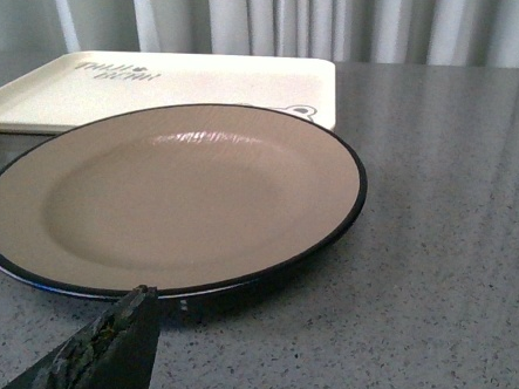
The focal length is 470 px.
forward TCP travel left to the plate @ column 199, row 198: 20 centimetres
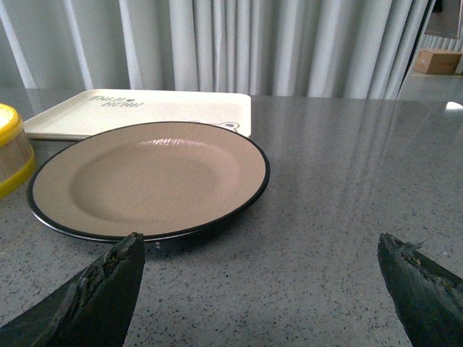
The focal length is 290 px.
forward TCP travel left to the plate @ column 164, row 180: 20 centimetres
